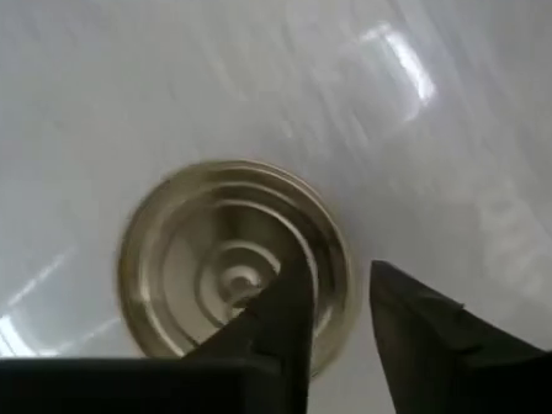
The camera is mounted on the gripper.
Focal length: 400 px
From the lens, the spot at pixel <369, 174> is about 16.7 cm away.
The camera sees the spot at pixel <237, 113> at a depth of 17.7 cm.
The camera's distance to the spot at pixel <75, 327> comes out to 20.2 cm.
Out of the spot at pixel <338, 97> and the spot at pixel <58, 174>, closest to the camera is the spot at pixel <338, 97>.
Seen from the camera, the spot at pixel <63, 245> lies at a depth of 20.0 cm.
